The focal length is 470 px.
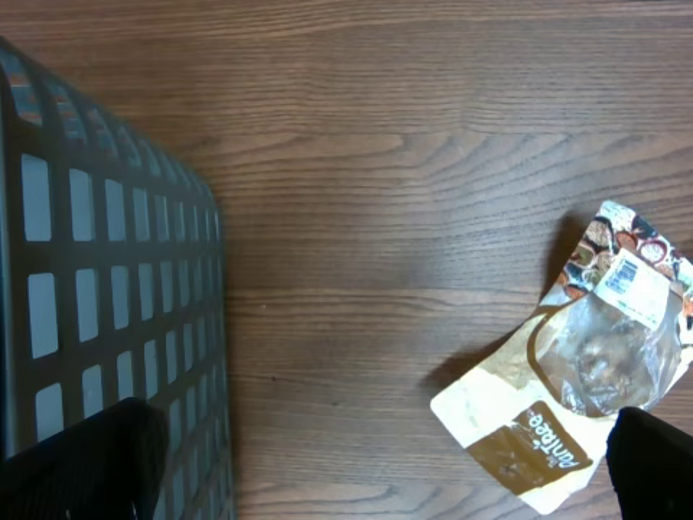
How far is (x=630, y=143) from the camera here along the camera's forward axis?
348 millimetres

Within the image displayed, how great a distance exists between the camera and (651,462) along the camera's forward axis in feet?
0.25

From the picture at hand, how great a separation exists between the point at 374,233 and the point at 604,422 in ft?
0.71

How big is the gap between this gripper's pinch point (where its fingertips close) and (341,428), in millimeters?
309

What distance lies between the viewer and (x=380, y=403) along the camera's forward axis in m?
0.38

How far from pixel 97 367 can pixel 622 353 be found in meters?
0.32

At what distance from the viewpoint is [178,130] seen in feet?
1.28

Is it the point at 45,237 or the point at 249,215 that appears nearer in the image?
the point at 45,237

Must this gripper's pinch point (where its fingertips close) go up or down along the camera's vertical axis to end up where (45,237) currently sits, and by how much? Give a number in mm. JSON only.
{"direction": "up", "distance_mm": 41}

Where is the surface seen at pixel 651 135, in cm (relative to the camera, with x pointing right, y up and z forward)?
(23.8, 9.7, 34.5)

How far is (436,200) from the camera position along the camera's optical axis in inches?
14.49

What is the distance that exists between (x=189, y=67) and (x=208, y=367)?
0.24m

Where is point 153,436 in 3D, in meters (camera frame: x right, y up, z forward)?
(-0.040, -0.037, 0.100)

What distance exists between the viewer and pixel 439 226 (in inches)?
14.50

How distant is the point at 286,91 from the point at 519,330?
0.865 feet

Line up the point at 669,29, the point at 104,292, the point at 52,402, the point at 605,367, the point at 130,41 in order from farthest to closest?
the point at 130,41 > the point at 669,29 > the point at 605,367 > the point at 104,292 > the point at 52,402

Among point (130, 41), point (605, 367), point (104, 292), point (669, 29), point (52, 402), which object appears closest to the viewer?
point (52, 402)

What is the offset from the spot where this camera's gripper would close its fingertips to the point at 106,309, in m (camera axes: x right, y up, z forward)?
(-0.099, 0.015, 0.092)

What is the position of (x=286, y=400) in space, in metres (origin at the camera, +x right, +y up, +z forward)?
(-0.049, -0.116, 0.390)

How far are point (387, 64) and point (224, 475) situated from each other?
334 millimetres

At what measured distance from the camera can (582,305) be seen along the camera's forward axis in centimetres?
32.9

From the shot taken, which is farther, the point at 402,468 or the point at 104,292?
the point at 402,468

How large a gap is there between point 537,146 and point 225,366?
29.3 centimetres

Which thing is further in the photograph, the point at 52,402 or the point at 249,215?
the point at 249,215

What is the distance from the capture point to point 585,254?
313mm

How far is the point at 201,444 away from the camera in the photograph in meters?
0.29

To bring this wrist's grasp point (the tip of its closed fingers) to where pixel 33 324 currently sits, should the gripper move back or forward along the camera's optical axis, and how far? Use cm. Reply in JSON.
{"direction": "forward", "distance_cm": 4.7}
